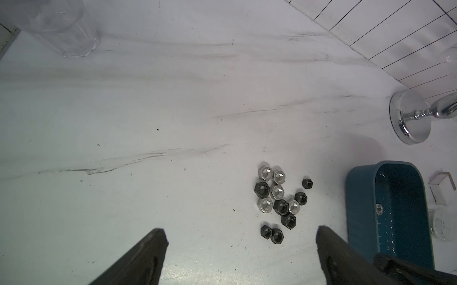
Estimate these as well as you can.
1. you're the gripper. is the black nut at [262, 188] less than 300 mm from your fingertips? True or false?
true
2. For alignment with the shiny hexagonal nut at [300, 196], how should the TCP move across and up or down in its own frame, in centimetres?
Shift 12.5 cm right and 13.3 cm down.
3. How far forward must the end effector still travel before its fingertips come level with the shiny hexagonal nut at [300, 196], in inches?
Approximately 6.5 in.
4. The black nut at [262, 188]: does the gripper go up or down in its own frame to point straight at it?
Move down.
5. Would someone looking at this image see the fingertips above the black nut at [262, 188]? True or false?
False.
